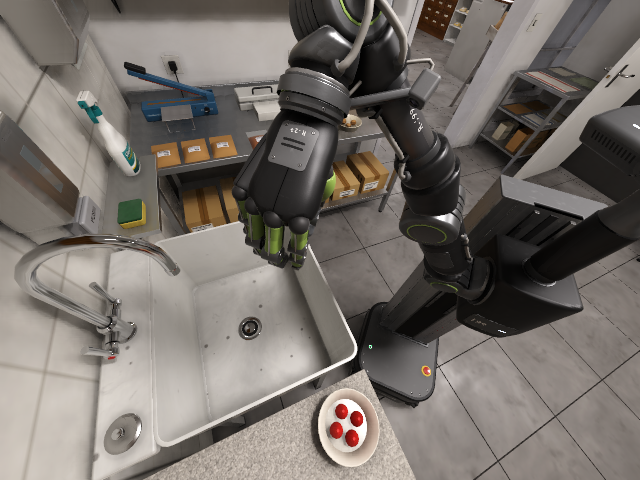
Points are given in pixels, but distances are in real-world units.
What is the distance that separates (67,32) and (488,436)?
2.30 meters

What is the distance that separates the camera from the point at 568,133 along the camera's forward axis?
7.233 ft

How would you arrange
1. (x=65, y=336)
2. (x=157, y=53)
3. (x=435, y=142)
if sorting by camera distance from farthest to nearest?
(x=157, y=53)
(x=65, y=336)
(x=435, y=142)

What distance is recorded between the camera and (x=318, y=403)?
0.59 m

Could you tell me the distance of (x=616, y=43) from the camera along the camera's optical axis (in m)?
2.17

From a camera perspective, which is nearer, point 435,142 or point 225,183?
point 435,142

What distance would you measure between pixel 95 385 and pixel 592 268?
10.165ft

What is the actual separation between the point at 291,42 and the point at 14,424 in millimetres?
1841

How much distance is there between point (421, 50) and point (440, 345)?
20.078 ft

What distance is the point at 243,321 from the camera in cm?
95.4

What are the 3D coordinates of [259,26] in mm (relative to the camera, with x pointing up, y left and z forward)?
(1181, 335, 1322)

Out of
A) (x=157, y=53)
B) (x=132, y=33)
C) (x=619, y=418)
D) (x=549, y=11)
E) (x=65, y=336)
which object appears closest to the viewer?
(x=65, y=336)

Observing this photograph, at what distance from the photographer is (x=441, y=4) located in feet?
17.99

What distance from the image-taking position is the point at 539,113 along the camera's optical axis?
249.2 centimetres

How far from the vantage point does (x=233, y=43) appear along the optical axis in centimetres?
133.3

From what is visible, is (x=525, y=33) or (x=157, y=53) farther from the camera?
(x=525, y=33)

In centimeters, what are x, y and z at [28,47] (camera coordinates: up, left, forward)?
(51.0, 77.2, 63.3)

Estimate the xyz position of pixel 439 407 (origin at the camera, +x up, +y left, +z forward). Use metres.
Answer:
(-0.914, -0.652, 1.304)

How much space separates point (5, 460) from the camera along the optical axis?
341 millimetres

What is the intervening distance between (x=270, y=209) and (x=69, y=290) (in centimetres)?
65.3

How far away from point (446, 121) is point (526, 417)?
3326mm

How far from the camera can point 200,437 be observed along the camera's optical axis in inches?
40.06
